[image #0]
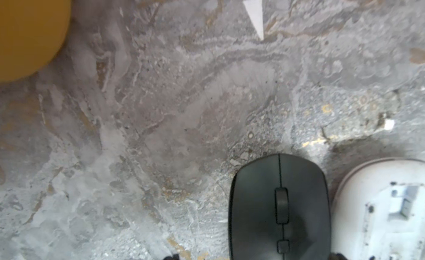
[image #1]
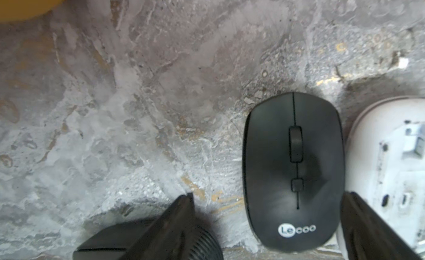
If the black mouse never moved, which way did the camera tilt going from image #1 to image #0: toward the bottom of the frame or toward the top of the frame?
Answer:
toward the top of the frame
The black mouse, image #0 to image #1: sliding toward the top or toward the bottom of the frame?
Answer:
toward the top
